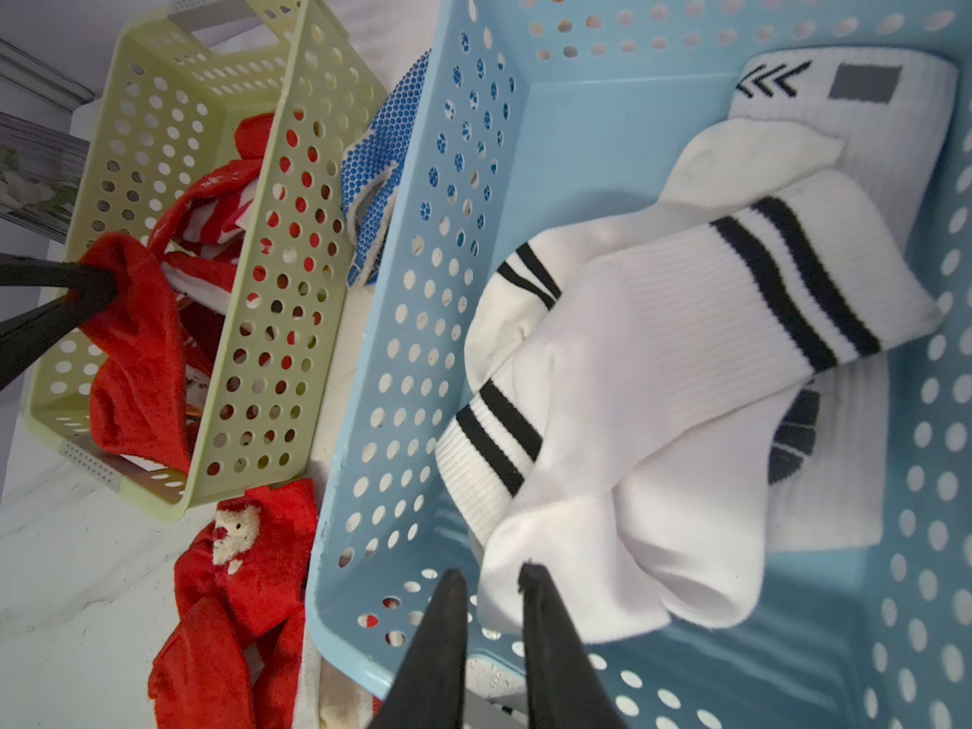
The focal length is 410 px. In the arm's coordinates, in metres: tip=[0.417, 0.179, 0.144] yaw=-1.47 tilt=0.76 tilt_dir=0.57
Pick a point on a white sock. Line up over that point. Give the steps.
White sock: pixel (607, 554)
Going straight down, the gripper lands at: (558, 536)
Offset right in the picture ~ 0.018 m
Offset up in the picture ~ -0.003 m
Picture right, in the arm's axes = (cos(yaw), sin(yaw)) = (cos(-1.47), sin(-1.47)) = (0.101, -0.995)
Picture up, in the arm's axes = (-sin(yaw), cos(yaw)) = (0.995, 0.101)
Move = offset right * picture right + offset up * picture up = 0.018 * (0.101, -0.995) + (-0.003) * (0.995, 0.101) = (-0.001, -0.018) m
New position = tip + move = (0.417, 0.179) + (-0.001, -0.018) = (0.416, 0.161) m
Distance to move = sqrt((-0.001)**2 + (-0.018)**2) = 0.018 m
Lined up already (within 0.02 m)? 0.018 < 0.02, so yes
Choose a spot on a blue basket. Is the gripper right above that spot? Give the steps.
Blue basket: pixel (395, 353)
Going straight down, the gripper lands at: (558, 536)
Offset right in the picture ~ -0.071 m
Offset up in the picture ~ 0.069 m
Picture right, in the arm's axes = (cos(yaw), sin(yaw)) = (cos(-1.47), sin(-1.47)) = (0.101, -0.995)
Picture up, in the arm's axes = (-sin(yaw), cos(yaw)) = (0.995, 0.101)
Move = offset right * picture right + offset up * picture up = -0.071 * (0.101, -0.995) + 0.069 * (0.995, 0.101) = (0.061, 0.078) m
New position = tip + move = (0.417, 0.179) + (0.061, 0.078) = (0.478, 0.257) m
Distance to move = sqrt(0.061**2 + 0.078**2) = 0.099 m
Lined up (within 0.02 m)? 0.099 >= 0.02, so no
